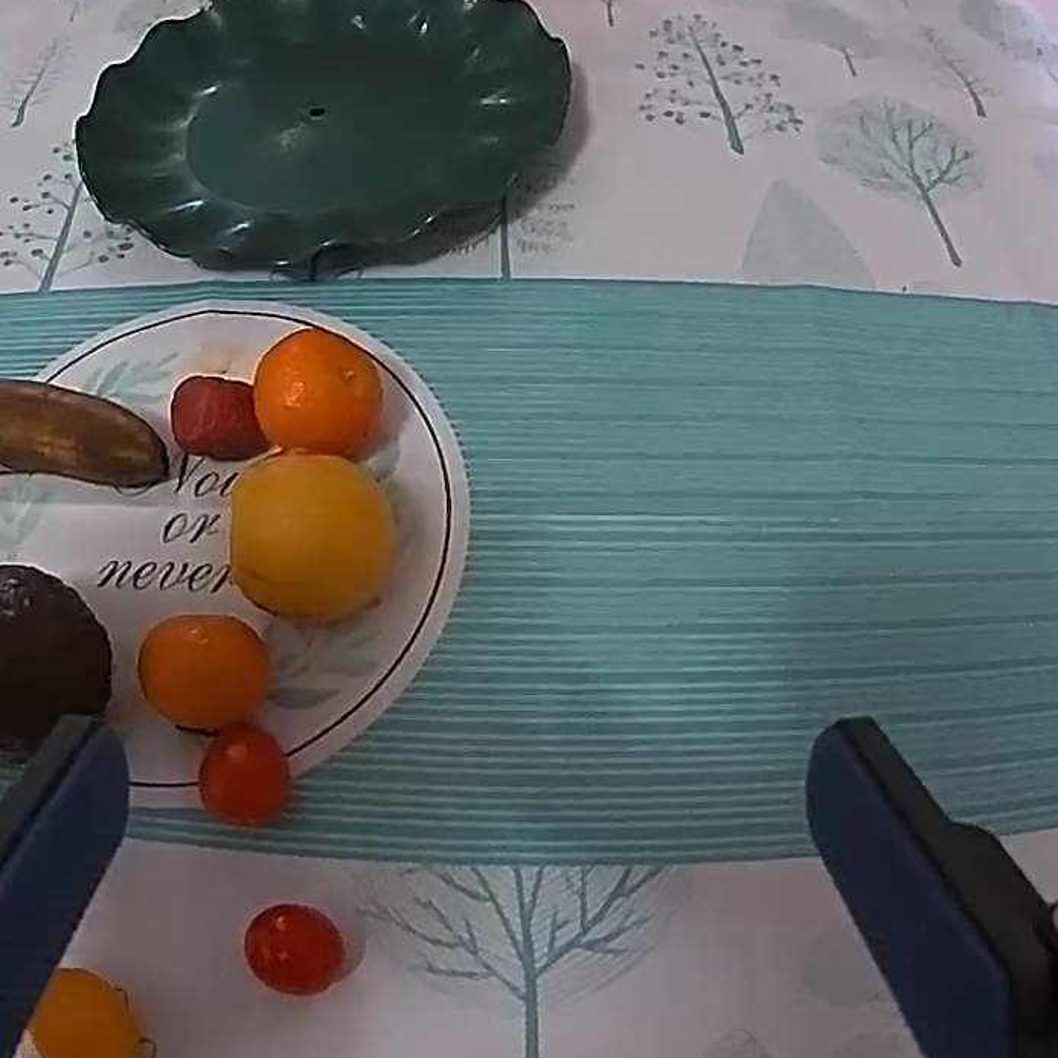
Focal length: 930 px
For my depth test, please say which of the green plate and the yellow fruit located at (307, 516) is the farther object.
=> The green plate, it's more distant.
What's the depth of the avocado in this frame?
=> It's about 246 mm away.
I'm wondering how far the yellow fruit located at (307, 516) is from the avocado located at (19, 654).
=> That's roughly 96 mm.
What's the actual width across the yellow fruit located at (307, 516)?
=> Around 50 mm across.
